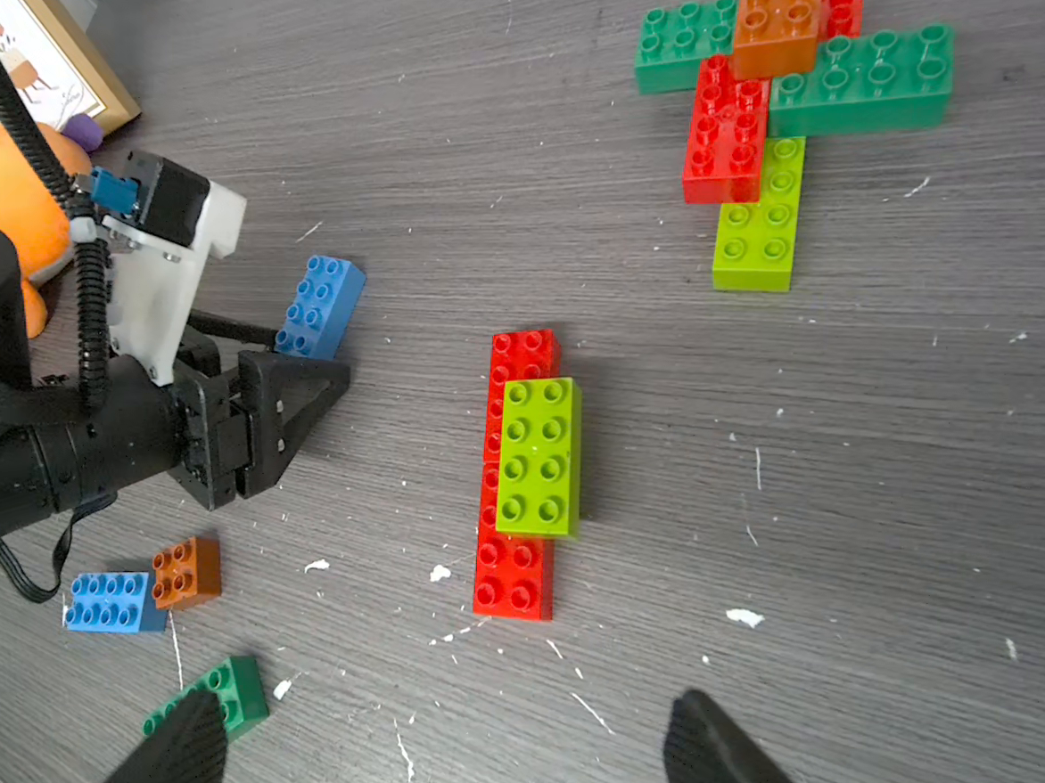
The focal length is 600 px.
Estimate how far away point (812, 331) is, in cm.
26.3
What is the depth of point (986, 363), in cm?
23.2
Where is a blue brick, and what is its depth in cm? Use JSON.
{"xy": [316, 317], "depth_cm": 36.8}
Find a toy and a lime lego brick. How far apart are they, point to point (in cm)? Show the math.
Toy: pixel (185, 569), depth: about 35.1 cm
Lime lego brick: pixel (756, 228), depth: about 27.0 cm
Gap across the image: about 33.8 cm
Depth gap = 35.1 - 27.0 = 8.1 cm
Total distance = sqrt(gap across the image^2 + depth gap^2) = sqrt(33.8^2 + 8.1^2) = 34.8 cm
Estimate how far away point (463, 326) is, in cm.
34.4
